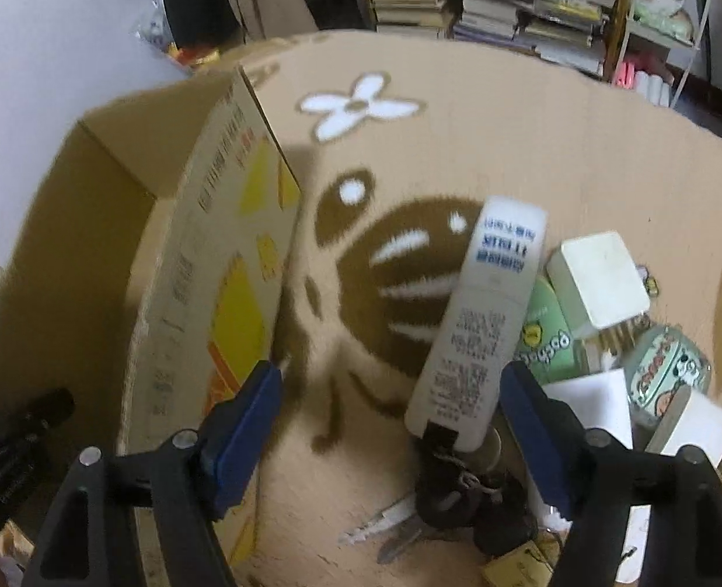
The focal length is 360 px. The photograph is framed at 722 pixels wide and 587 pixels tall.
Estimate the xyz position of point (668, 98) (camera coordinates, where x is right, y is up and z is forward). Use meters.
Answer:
(0.815, 0.514, 0.587)

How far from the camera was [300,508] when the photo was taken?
173 mm

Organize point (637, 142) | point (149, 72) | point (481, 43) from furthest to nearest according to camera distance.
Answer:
point (149, 72) > point (481, 43) > point (637, 142)

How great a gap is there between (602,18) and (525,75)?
0.719 meters

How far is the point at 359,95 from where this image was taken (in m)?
0.282

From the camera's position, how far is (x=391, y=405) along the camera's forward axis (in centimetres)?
18.4

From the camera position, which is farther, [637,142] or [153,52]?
[153,52]

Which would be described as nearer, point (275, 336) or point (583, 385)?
point (583, 385)

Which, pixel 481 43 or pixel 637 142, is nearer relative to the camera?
pixel 637 142

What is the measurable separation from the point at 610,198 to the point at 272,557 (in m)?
0.312

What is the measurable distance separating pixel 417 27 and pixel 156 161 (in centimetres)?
91.1

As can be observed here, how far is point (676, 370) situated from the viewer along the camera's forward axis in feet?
0.426

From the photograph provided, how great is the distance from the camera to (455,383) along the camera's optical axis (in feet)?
0.548

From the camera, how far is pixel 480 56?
283mm

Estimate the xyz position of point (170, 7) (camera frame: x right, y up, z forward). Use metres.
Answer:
(-0.551, 0.762, 0.646)

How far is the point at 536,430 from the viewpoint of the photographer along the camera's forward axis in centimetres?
7.8

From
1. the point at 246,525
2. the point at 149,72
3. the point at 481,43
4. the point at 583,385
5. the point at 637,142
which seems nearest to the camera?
the point at 583,385

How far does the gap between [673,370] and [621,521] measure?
0.142 metres

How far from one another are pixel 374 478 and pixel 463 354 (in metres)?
0.080

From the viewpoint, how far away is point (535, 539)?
134 mm

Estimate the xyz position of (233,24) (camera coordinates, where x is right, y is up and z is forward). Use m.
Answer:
(-0.387, 0.753, 0.768)

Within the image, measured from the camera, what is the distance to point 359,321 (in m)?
0.204

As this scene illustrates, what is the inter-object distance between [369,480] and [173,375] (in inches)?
4.43
